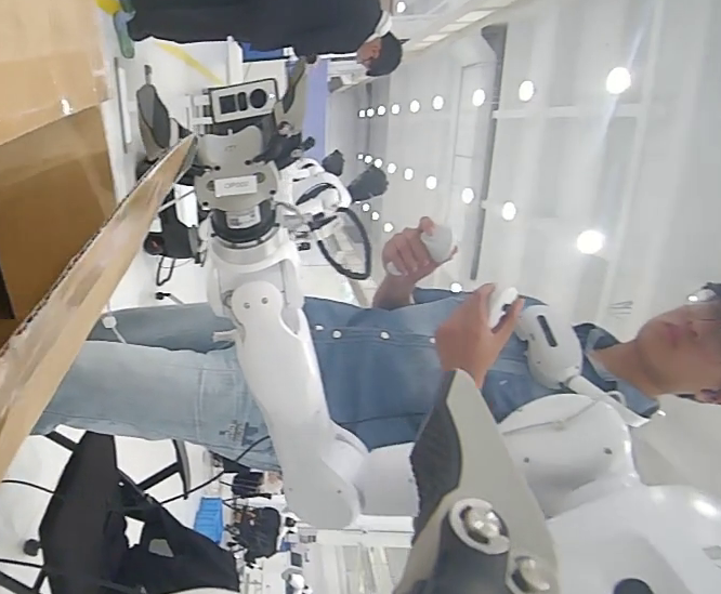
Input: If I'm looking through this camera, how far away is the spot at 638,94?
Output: 6.86 meters.
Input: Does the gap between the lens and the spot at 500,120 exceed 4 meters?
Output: Yes.
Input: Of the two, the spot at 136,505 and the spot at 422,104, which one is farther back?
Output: The spot at 422,104.
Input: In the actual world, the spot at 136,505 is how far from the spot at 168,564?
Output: 0.20 meters.
